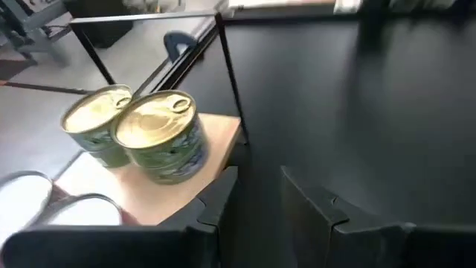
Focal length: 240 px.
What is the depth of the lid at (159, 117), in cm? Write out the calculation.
Physical span ≈ 8.6 cm
Edge pixels: (116, 137), (194, 101)
Span in the image = √((194 - 116)² + (137 - 101)²) = 86 px
Depth = focal length · physical span / span in the image = 240 · 8.6 / 86 = 24.0 cm
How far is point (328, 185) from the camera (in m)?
0.275
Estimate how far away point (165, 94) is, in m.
0.275
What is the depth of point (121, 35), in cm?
323.7
